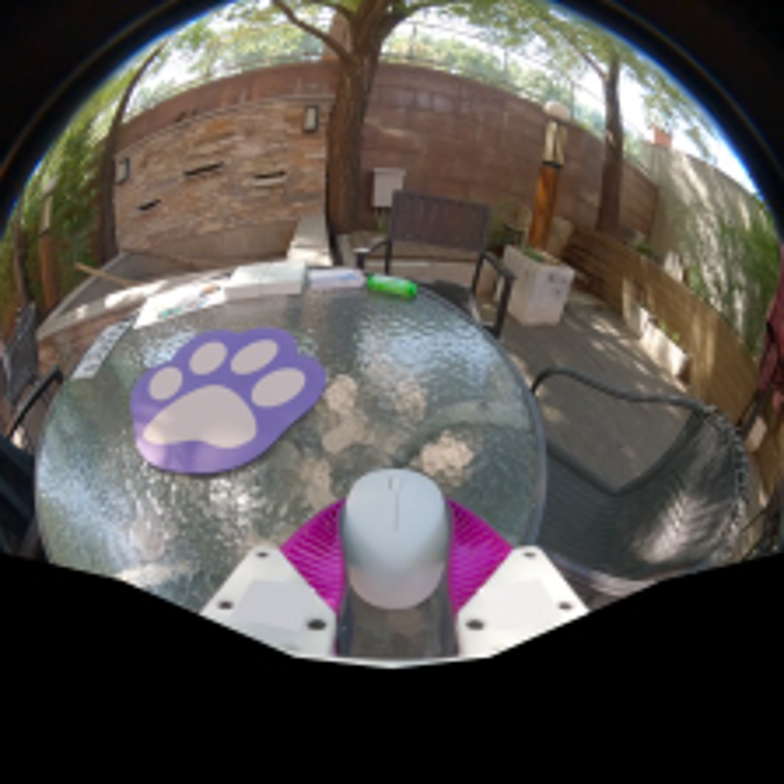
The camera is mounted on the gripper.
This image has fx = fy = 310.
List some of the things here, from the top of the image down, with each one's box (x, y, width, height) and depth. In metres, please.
white electrical box: [371, 168, 35, 38], 2.647 m
black patio chair: [357, 189, 157, 151], 1.330 m
white planter box: [504, 245, 70, 81], 2.050 m
white box: [224, 262, 80, 39], 0.535 m
green bottle: [368, 273, 48, 25], 0.560 m
white paper: [133, 280, 91, 49], 0.526 m
purple paw mouse pad: [130, 329, 196, 143], 0.324 m

